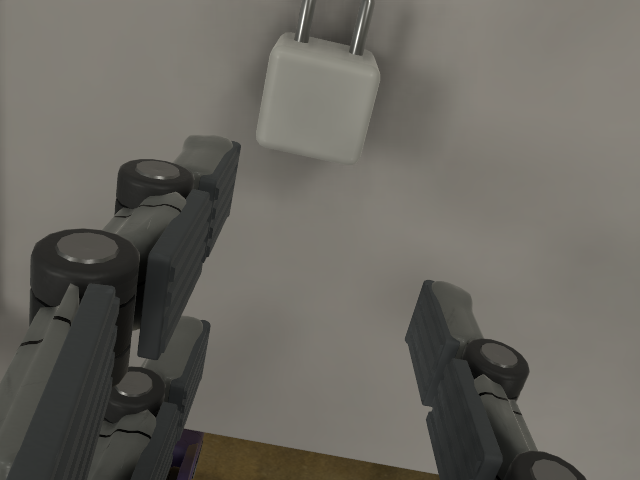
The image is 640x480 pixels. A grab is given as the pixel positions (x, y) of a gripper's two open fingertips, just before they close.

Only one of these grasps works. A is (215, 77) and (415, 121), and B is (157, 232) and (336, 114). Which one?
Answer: A

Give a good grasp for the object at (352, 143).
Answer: [[239, 72], [397, 105]]

